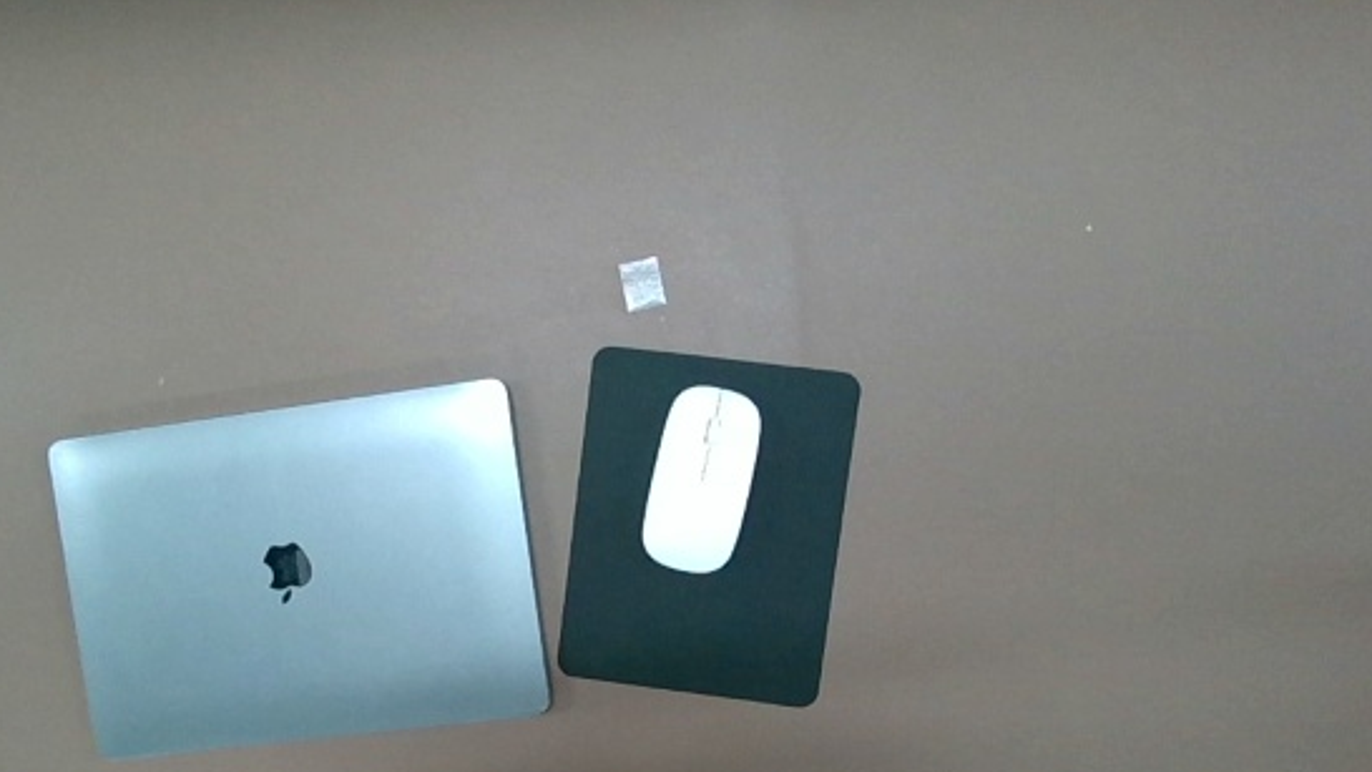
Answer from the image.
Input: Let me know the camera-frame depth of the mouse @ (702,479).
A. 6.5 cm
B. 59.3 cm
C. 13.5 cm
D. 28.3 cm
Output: B. 59.3 cm
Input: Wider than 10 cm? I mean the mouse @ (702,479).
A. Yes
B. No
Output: B. No
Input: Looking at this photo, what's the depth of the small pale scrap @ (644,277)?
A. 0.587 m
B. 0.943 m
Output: A. 0.587 m
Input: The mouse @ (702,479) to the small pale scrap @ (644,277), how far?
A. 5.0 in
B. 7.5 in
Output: A. 5.0 in
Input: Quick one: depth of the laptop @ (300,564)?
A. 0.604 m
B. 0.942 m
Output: A. 0.604 m
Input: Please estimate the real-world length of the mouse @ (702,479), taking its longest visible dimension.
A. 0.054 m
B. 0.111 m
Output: B. 0.111 m
